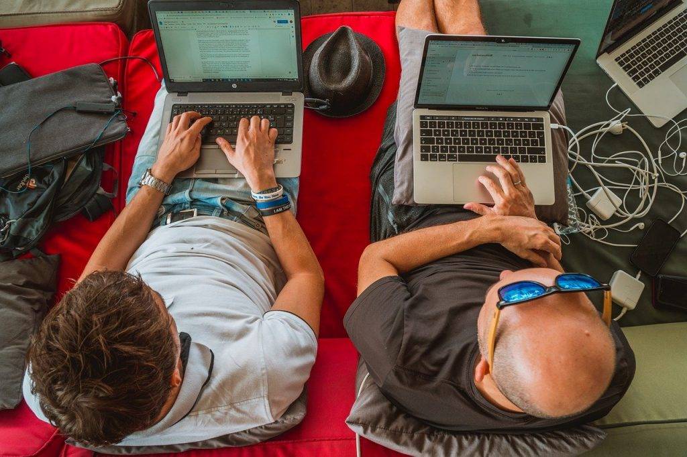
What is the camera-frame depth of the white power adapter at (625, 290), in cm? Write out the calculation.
Edge pixels: (609, 282), (640, 298)
Physical span parallel to the image plane ≈ 11.6 cm
Apparent span = sqrt((640 - 609)^2 + (298 - 282)^2) = 35 px
Focal length ≈ 410 px
Depth = focal length * physical span / apparent span = 410 * 11.6 / 35 = 135.9 cm
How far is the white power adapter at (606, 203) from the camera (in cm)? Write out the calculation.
Edge pixels: (593, 194), (615, 212)
Physical span parallel to the image plane ≈ 10.0 cm
Apparent span = sqrt((615 - 593)^2 + (212 - 194)^2) = 28 px
Depth = focal length * physical span / apparent span = 410 * 10.0 / 28 = 146.4 cm
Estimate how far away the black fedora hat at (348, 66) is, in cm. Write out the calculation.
Edge pixels: (343, 25), (343, 117)
Physical span parallel to the image plane ≈ 33.5 cm
Apparent span = 117 - 25 = 92 px
Depth = focal length * physical span / apparent span = 410 * 33.5 / 92 = 149.3 cm
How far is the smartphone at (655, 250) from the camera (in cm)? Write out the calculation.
Edge pixels: (669, 224), (639, 270)
Physical span parallel to the image plane ≈ 19.2 cm
Apparent span = sqrt((669 - 639)^2 + (270 - 224)^2) = 55 px
Depth = focal length * physical span / apparent span = 410 * 19.2 / 55 = 143.1 cm
